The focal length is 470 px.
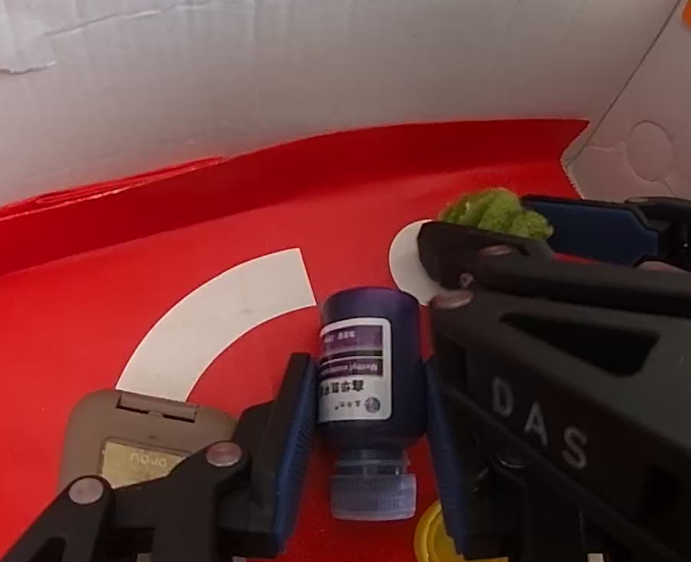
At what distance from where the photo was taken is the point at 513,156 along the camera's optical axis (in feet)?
0.546

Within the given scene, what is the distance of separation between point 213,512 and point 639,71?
0.187 m

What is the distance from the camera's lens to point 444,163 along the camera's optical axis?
158mm

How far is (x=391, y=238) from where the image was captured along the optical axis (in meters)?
0.151

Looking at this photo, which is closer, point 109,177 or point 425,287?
point 109,177

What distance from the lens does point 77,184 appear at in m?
0.111

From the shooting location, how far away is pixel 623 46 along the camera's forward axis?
4.92 inches

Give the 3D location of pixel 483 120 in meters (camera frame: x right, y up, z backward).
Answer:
(0.046, 0.054, -0.145)

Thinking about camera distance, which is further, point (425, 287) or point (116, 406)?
point (425, 287)

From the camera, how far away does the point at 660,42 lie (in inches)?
4.79

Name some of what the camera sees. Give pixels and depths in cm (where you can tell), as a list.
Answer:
- yellow lid (456, 560)
- green yarn ball (489, 210): 13.2 cm

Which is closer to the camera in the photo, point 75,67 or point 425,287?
point 75,67

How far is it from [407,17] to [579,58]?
2.69 inches

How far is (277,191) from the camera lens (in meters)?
0.141

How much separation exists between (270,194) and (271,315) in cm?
3.7

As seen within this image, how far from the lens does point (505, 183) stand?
6.59 inches

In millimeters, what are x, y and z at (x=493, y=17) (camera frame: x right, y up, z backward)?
(40, 72, -108)

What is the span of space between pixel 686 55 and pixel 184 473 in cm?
18.6
